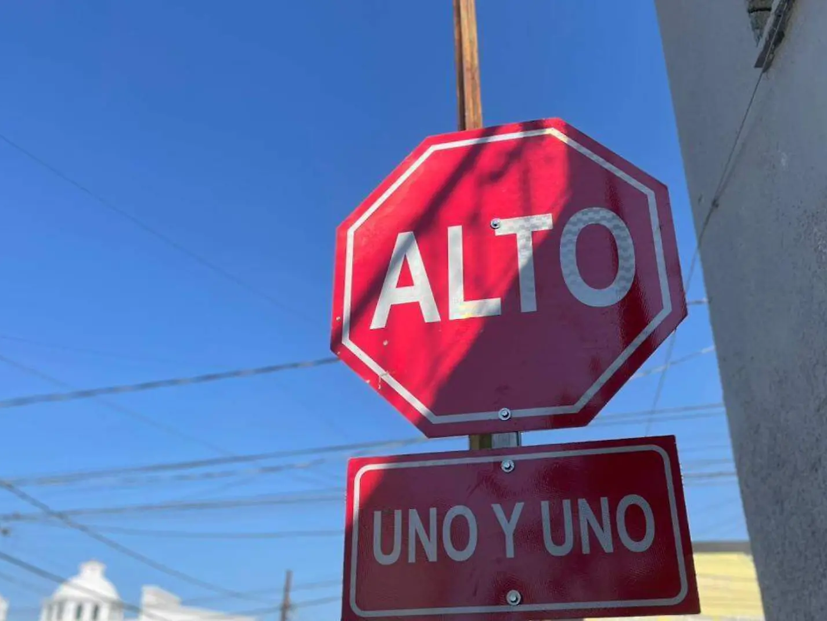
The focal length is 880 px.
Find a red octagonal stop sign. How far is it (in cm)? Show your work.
Position in the image: (504, 278)
Endpoints: (333, 335), (670, 229)
Span in pixels = √((670 − 333)² + (335 − 229)²) = 353 px
Physical span ≈ 62.0 cm
Distance = focal length × physical span / span in pixels = 880 × 62.0 / 353 = 154.6 cm
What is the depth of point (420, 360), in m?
1.487
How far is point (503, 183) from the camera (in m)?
1.668
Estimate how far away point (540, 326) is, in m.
1.471
